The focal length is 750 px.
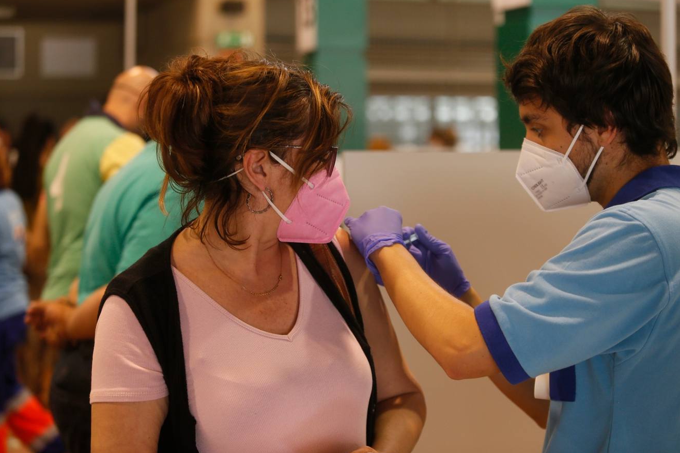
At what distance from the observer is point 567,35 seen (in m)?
1.43

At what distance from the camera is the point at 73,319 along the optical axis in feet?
6.63

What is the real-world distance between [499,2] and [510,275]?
92 cm

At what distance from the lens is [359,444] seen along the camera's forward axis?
151 cm

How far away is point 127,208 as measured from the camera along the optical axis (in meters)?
2.00

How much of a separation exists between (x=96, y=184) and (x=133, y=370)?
6.16ft

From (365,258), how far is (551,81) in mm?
513

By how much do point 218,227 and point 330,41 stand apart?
2.41 meters

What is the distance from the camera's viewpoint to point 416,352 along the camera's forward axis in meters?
2.07

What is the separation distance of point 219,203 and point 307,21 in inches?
95.4

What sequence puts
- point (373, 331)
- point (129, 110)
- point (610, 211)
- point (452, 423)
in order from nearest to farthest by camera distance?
point (610, 211) → point (373, 331) → point (452, 423) → point (129, 110)

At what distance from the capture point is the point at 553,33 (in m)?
1.46

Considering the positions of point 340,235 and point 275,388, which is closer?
point 275,388

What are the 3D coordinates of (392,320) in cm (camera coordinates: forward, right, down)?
(201, 14, 25)

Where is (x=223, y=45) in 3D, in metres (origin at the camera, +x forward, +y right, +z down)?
(5.42, -0.84, -1.30)

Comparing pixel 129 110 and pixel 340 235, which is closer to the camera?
pixel 340 235

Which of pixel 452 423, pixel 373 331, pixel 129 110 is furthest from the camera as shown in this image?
pixel 129 110

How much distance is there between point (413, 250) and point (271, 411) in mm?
514

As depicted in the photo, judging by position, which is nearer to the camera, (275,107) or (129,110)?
(275,107)

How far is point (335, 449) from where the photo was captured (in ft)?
4.80

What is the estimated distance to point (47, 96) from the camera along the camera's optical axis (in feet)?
20.2

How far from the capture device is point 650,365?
52.4 inches

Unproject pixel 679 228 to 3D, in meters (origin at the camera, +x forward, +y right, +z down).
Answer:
(1.27, 0.57, 0.00)
